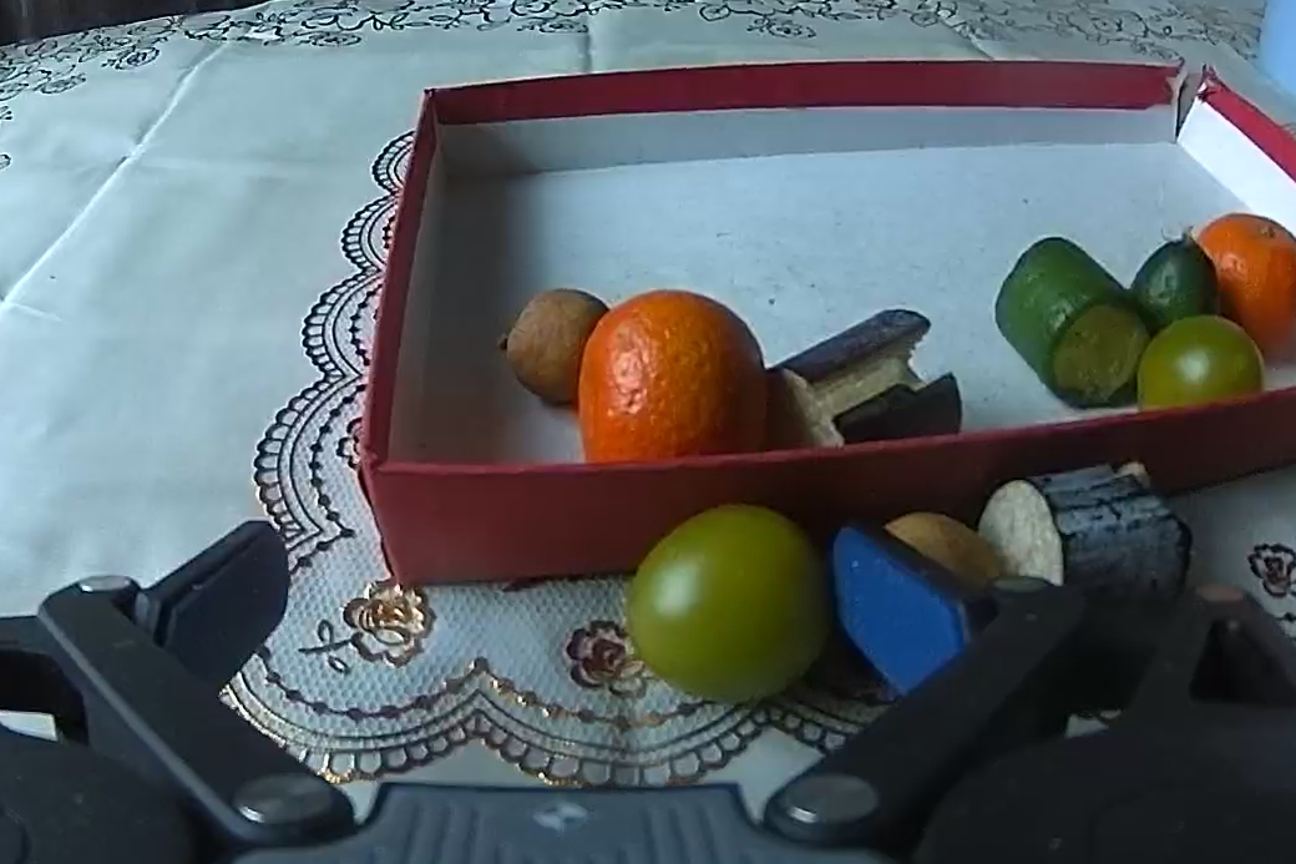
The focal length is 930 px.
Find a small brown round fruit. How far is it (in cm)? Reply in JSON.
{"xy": [557, 327], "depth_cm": 21.3}
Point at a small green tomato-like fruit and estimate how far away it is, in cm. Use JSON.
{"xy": [1199, 362], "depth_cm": 17.4}
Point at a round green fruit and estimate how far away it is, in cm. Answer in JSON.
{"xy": [728, 620], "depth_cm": 14.0}
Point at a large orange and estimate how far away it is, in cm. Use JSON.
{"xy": [669, 377], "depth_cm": 16.9}
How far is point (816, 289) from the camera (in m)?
0.257
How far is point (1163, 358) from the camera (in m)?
0.183
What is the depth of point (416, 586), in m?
0.181
